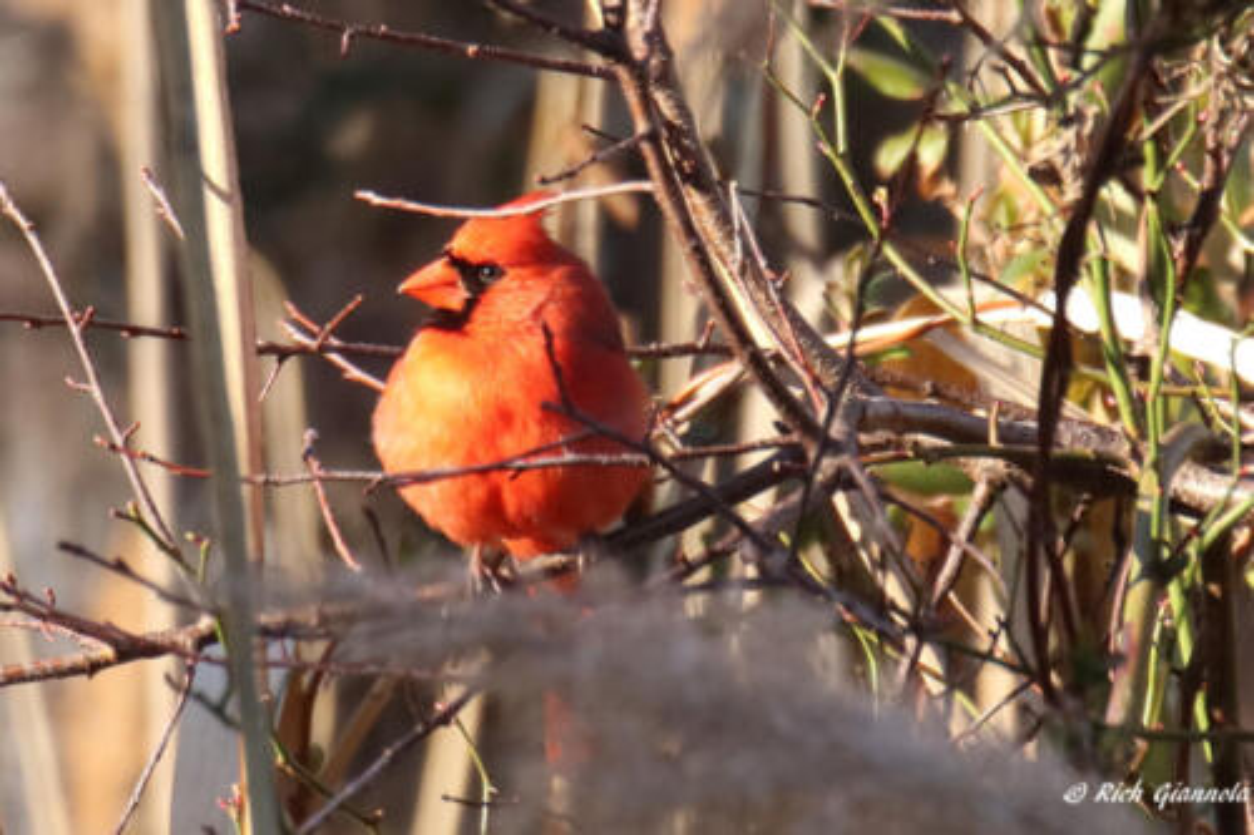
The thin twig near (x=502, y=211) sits 0.967 m from the camera.
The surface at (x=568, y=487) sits 1.131 m from the camera.
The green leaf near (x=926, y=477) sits 1.086 m from the camera.
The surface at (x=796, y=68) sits 1.244 m from the camera.
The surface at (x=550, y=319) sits 1.193 m from the camera.
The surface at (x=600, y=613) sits 0.697 m from the camera.
